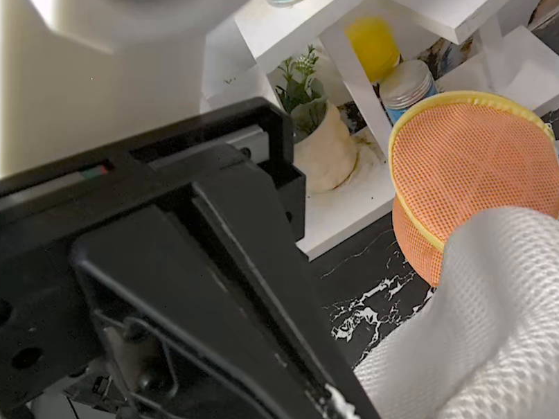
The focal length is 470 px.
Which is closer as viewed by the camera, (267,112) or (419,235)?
(267,112)

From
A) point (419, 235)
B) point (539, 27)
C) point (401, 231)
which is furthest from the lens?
point (539, 27)

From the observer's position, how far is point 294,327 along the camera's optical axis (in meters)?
0.117

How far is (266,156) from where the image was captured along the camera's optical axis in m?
0.153

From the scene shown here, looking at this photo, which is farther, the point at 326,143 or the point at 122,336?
the point at 326,143

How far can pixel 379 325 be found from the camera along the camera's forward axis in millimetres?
483

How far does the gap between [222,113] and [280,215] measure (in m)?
0.039

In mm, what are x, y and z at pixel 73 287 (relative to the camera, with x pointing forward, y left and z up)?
(133, 49, -19)

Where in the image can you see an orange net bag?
(475,170)

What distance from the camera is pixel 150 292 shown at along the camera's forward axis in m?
0.119

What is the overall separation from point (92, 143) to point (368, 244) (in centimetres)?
44.9

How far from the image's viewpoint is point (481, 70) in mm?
604

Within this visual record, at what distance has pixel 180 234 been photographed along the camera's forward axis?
12.9 centimetres

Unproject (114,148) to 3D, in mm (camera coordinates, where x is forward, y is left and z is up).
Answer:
(141, 40, 14)

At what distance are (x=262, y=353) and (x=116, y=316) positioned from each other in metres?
0.040

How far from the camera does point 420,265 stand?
1.542 ft

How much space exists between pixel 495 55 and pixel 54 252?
0.553 m

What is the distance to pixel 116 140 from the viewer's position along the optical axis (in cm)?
14.7
